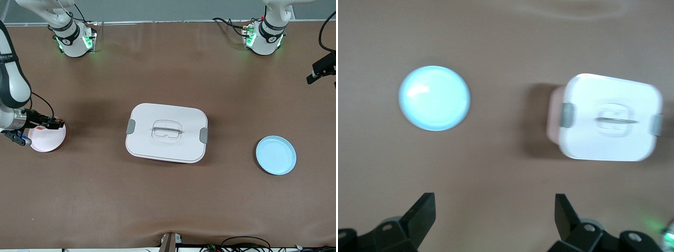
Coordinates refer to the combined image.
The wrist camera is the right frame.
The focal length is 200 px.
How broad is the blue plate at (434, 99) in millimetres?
199 millimeters.

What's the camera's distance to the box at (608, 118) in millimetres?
578 millimeters.

